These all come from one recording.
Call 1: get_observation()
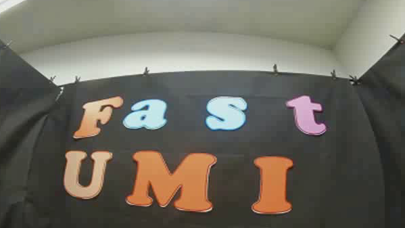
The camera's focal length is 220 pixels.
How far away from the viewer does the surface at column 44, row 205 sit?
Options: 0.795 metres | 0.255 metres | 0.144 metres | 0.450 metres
0.795 metres
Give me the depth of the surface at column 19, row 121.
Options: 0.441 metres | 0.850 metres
0.850 metres
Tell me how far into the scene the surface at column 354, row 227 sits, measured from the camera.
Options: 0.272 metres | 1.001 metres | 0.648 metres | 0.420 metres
0.648 metres
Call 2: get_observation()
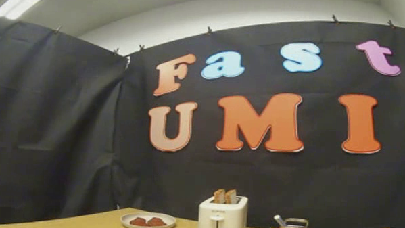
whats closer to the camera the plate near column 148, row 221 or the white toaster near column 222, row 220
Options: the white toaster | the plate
the white toaster
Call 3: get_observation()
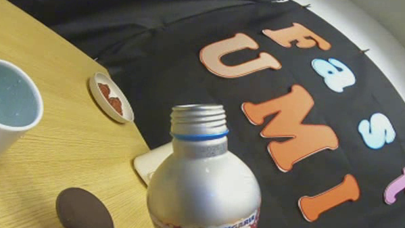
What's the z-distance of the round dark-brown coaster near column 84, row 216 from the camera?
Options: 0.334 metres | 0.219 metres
0.219 metres
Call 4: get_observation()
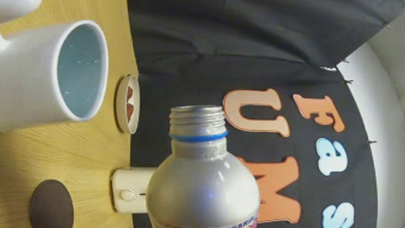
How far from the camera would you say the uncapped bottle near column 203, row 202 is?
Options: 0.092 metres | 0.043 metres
0.092 metres
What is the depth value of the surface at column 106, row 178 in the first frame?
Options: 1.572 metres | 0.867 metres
0.867 metres
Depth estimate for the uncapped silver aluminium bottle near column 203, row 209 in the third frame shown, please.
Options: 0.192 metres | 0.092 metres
0.092 metres
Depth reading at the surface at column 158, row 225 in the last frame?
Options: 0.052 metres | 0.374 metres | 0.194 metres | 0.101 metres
0.101 metres
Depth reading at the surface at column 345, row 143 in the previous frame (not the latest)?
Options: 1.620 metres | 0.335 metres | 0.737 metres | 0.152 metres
0.737 metres
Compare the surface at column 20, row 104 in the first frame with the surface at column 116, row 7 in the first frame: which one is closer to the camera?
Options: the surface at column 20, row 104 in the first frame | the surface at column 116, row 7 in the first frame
the surface at column 20, row 104 in the first frame
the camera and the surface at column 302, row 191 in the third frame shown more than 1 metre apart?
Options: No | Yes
No
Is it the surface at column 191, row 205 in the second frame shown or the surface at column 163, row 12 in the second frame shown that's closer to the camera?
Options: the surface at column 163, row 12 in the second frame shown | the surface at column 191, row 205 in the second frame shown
the surface at column 191, row 205 in the second frame shown
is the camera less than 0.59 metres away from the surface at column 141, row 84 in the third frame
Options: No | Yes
No
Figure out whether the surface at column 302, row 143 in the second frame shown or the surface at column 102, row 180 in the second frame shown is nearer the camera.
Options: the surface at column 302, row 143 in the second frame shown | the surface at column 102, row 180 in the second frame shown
the surface at column 302, row 143 in the second frame shown
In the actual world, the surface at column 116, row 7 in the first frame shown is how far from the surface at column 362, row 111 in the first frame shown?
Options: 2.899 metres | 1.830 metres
1.830 metres
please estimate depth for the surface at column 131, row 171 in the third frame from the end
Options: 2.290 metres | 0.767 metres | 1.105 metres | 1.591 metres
1.105 metres
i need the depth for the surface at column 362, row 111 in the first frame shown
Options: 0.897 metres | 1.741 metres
0.897 metres
